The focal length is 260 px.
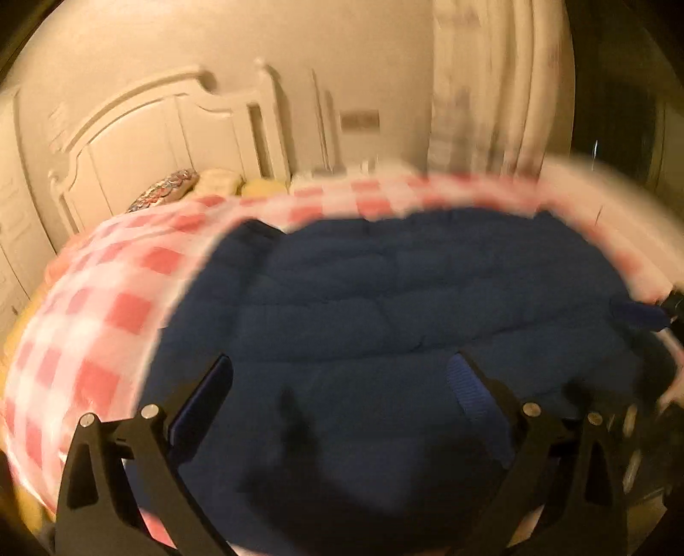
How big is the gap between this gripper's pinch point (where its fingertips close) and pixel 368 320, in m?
0.044

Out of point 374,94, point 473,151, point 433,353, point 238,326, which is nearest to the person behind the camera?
point 433,353

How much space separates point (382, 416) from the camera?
0.412 ft

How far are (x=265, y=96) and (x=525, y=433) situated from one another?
3.805 ft

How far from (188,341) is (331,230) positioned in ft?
0.550

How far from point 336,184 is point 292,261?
0.331 metres

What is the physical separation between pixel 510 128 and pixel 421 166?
2.257 ft

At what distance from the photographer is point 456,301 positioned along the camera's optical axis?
0.169m

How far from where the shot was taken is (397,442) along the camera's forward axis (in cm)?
11.3

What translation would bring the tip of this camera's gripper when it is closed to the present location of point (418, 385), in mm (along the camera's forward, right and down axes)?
(5, 44, 23)

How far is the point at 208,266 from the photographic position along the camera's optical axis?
0.223m

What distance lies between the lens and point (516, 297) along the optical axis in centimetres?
16.0

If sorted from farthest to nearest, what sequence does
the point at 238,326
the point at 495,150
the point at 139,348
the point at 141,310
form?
1. the point at 495,150
2. the point at 141,310
3. the point at 139,348
4. the point at 238,326

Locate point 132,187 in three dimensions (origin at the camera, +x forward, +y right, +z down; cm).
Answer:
(94.6, -103.4, -47.4)

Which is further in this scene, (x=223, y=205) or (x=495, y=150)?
(x=495, y=150)

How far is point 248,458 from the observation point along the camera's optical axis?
11.1 cm

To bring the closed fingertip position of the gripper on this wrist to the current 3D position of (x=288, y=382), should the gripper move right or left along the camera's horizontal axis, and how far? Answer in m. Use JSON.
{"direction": "left", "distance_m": 0.030}

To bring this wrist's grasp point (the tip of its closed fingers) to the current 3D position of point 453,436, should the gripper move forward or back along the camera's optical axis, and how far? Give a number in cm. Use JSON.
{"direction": "back", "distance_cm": 2.1}

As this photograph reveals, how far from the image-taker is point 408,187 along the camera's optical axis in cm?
46.1

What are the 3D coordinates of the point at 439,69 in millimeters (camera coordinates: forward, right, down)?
(682, 366, -782)

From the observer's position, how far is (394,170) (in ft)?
3.190

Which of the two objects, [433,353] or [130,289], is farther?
[130,289]

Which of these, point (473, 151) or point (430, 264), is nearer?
point (430, 264)

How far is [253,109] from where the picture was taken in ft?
2.871

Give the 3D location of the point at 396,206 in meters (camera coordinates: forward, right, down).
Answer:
(0.407, 0.091, -0.122)

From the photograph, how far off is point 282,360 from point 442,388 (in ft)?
0.317

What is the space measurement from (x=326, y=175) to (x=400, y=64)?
2.081 feet
